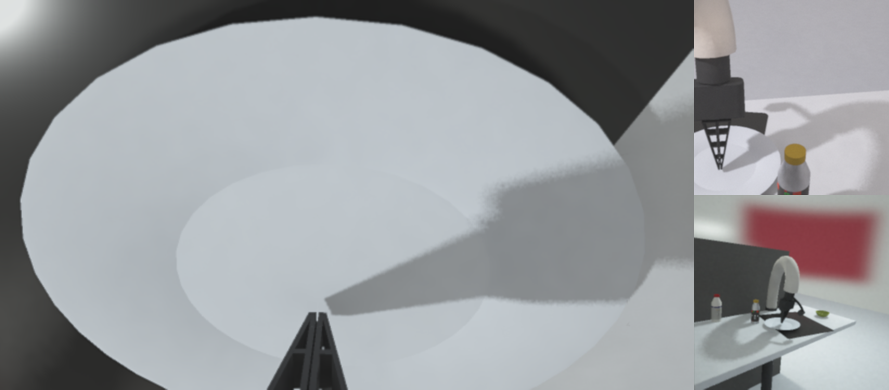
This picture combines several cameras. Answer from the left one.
> Compute the depth of the plate at (332, 212) in camera coordinates.
5.3 in.
> Compute the depth of the surface at (656, 320) in camera coordinates.
6.8 in.
> Compute the depth of the surface at (118, 388) in camera coordinates.
9.0 in.
